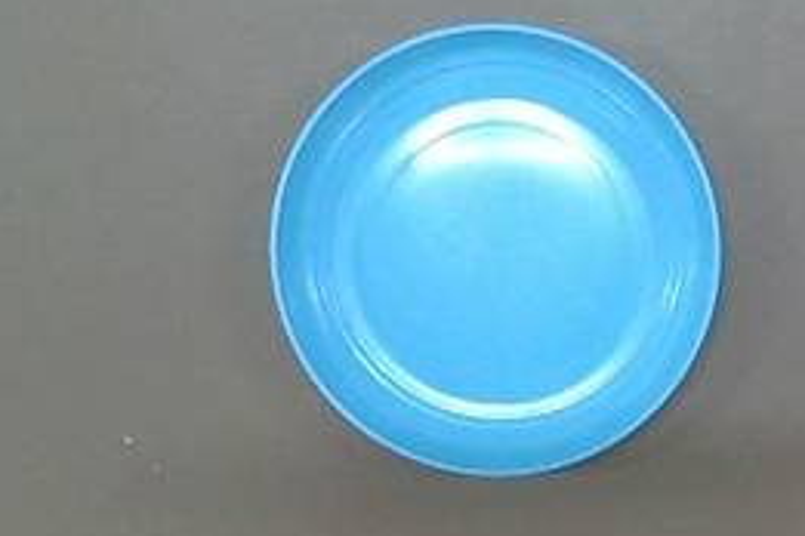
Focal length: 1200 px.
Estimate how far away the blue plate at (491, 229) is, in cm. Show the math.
Actual size: about 19.6 cm
Opposite edges: (272, 249), (720, 249)
Size in pixels = 720 - 272 = 448 px
Depth = focal length * actual size / size in pixels = 1200 * 19.6 / 448 = 52.5 cm
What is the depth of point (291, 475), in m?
0.564
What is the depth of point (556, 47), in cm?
51.2
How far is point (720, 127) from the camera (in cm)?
53.6
